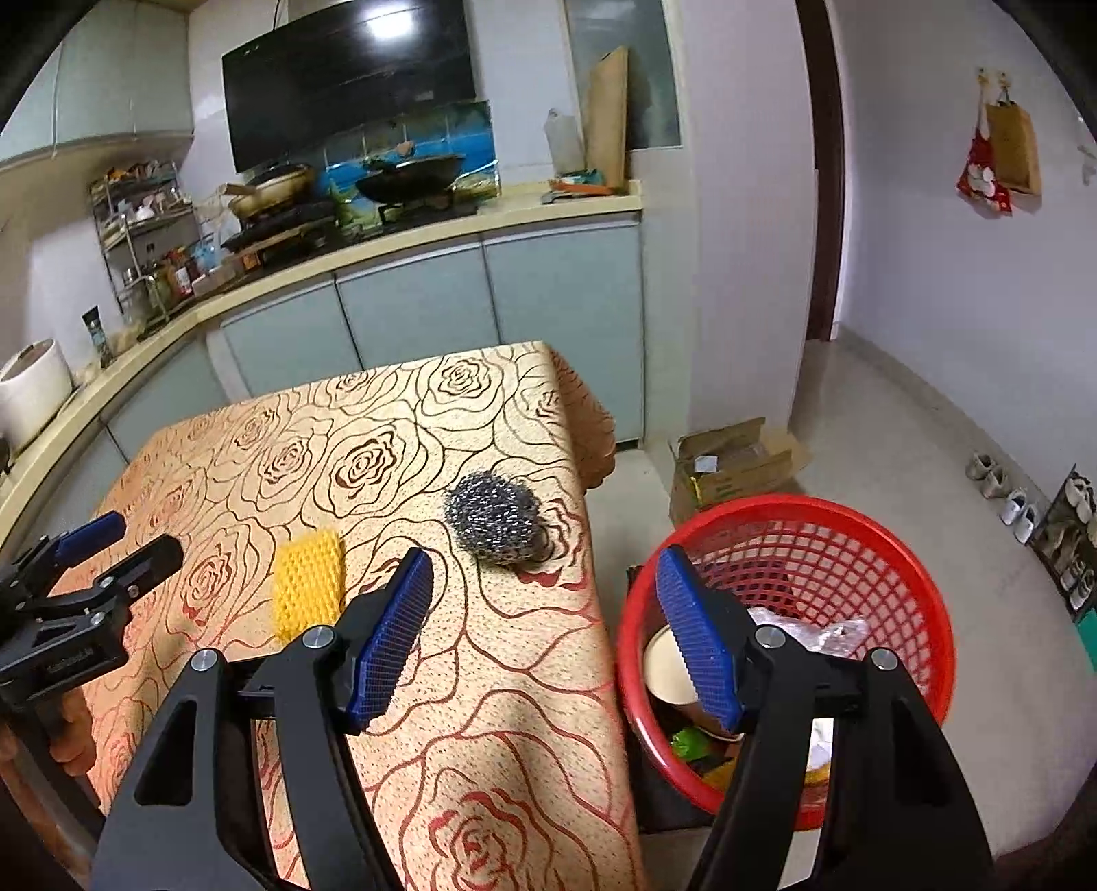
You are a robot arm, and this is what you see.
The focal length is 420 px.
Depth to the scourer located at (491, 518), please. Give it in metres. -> 0.212 metres.
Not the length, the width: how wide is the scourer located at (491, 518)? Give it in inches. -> 1.9 inches.
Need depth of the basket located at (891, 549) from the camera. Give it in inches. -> 7.8 inches.
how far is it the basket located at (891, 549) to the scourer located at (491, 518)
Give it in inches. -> 10.0 inches.
